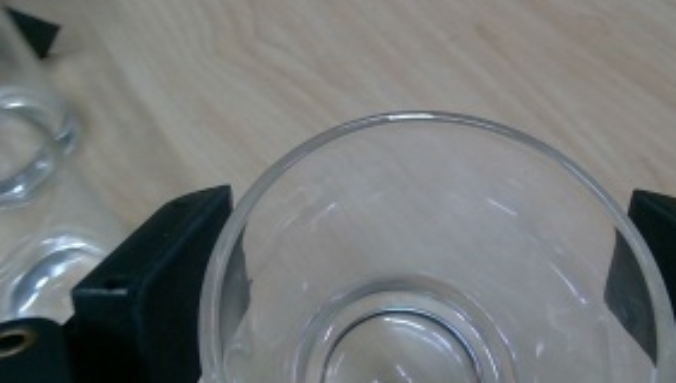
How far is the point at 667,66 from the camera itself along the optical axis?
0.903 ft

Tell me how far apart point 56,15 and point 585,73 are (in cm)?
31.1

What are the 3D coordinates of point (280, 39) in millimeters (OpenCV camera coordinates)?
(-32, -87, 304)

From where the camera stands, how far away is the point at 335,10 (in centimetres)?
31.4

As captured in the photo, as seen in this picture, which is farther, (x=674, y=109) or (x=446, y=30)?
(x=446, y=30)

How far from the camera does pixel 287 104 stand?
277mm

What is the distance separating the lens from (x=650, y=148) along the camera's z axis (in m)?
0.248

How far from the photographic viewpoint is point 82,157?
10.55 inches

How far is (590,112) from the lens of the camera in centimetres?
26.2

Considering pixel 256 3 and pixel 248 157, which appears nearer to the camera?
pixel 248 157

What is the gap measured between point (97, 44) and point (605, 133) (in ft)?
0.931

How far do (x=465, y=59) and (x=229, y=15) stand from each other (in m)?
0.142

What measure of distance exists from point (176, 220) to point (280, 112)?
196 millimetres

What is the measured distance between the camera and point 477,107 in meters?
0.269

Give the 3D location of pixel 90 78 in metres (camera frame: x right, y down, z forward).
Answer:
(-0.135, -0.062, 0.296)

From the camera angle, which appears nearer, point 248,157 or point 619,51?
point 248,157

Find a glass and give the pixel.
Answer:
[439, 304]

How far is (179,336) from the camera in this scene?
78mm
